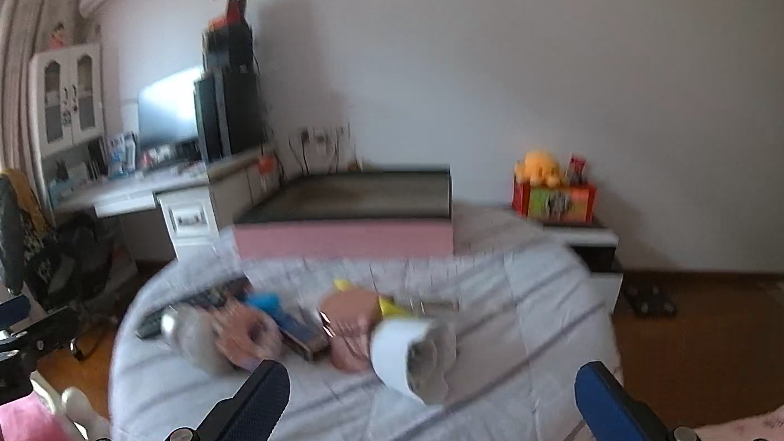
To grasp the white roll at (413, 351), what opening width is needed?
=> 58 millimetres
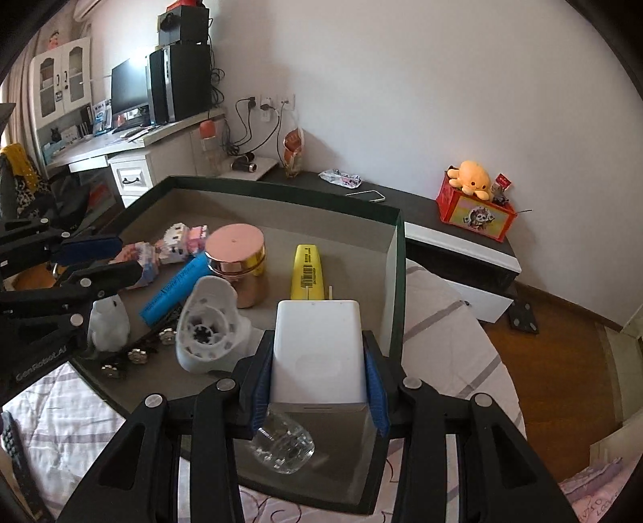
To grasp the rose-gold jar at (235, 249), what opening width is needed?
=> 39 millimetres
